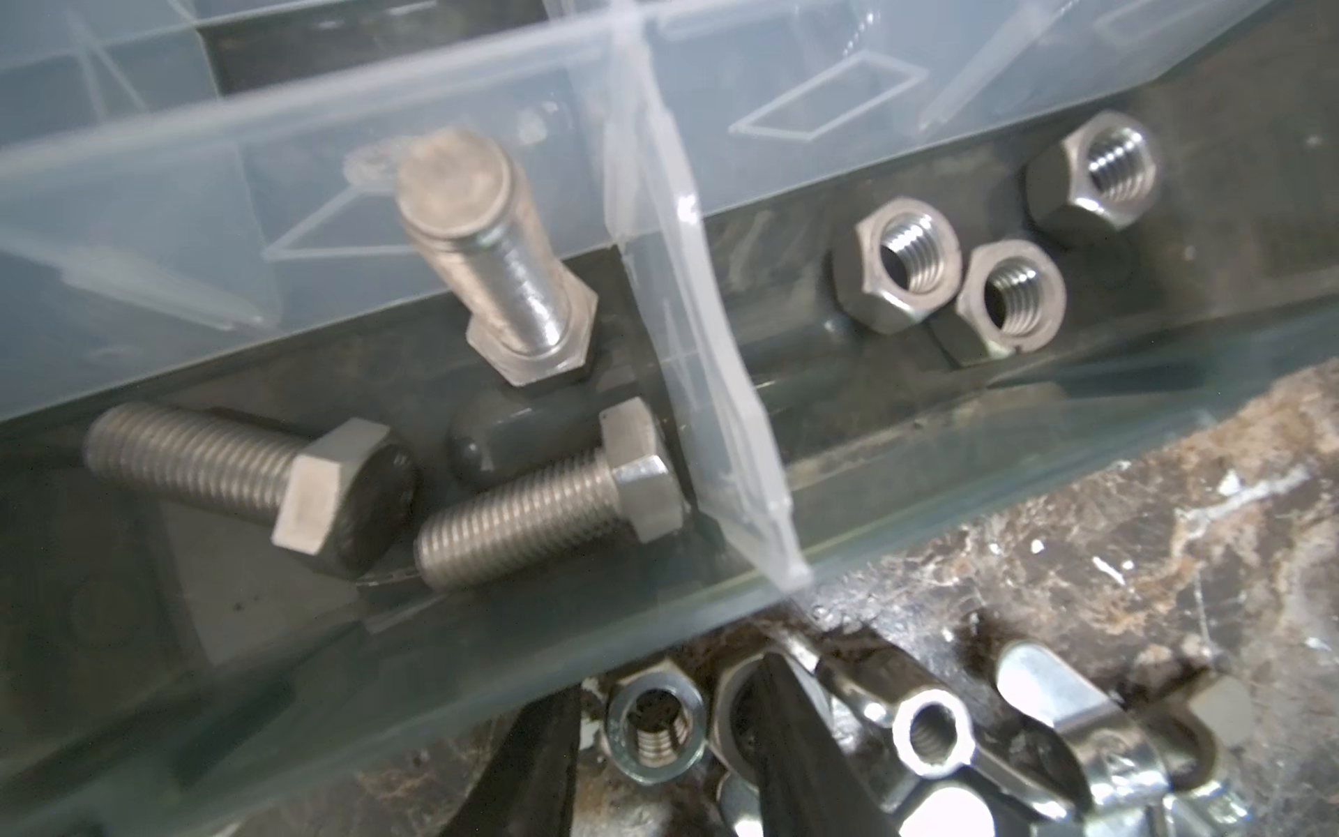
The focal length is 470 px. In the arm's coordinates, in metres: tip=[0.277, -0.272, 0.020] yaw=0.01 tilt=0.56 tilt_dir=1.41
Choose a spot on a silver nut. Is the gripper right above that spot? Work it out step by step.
Silver nut: pixel (656, 727)
Where the gripper would land: (658, 682)
Error right in the picture ~ 0.000 m
Error up in the picture ~ -0.011 m
Picture right, in the arm's axes = (cos(yaw), sin(yaw)) = (cos(0.01), sin(0.01)) = (1.000, 0.010)
Picture up, in the arm's axes = (-sin(yaw), cos(yaw)) = (-0.010, 1.000)
Move = error right * picture right + error up * picture up = 0.000 * (1.000, 0.010) + (-0.011) * (-0.010, 1.000) = (0.000, -0.011) m
Target = tip + move = (0.277, -0.272) + (0.000, -0.011) = (0.277, -0.283) m
Length of the move = sqrt(0.000**2 + (-0.011)**2) = 0.011 m
Lined up (within 0.02 m)? 0.011 < 0.02, so yes
